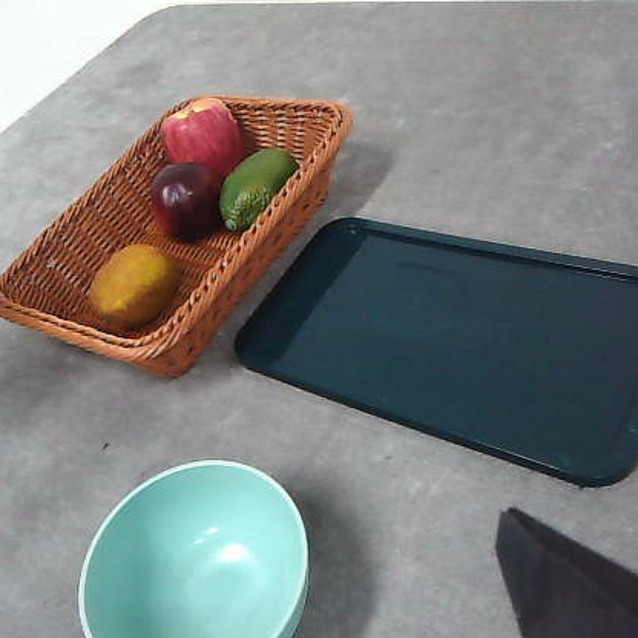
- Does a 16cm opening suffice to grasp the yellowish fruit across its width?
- yes
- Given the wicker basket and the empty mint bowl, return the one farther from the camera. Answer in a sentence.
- The wicker basket is the more distant one.
